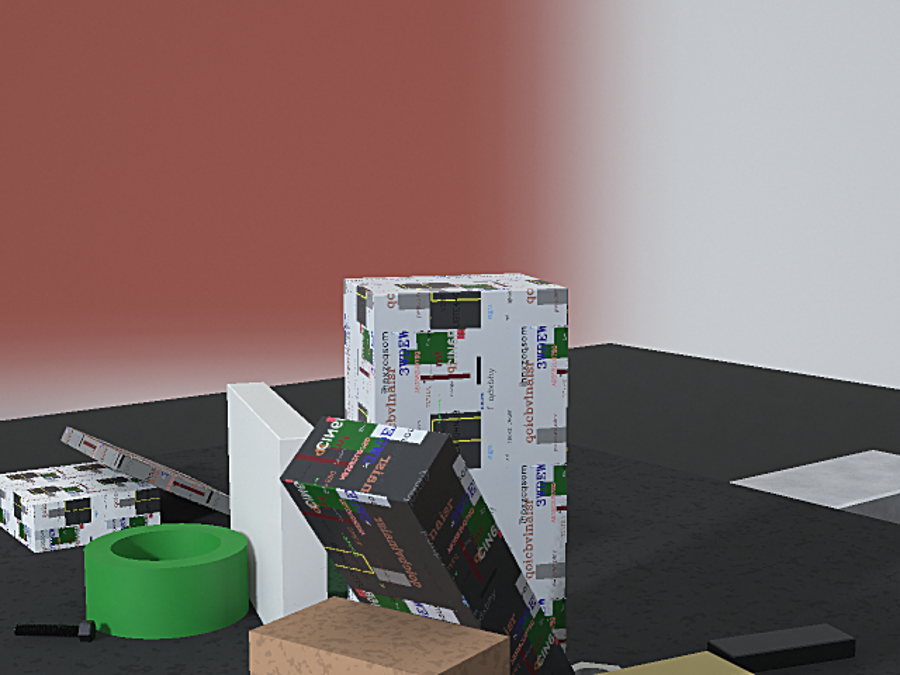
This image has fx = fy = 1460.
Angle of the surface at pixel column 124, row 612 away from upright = 0°
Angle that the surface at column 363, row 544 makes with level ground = 52°
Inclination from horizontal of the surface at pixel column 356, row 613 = 0°
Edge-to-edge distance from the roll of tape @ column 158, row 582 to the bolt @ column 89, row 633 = 0.3 in
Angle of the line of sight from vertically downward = 82°
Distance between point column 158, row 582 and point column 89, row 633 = 2.2 in
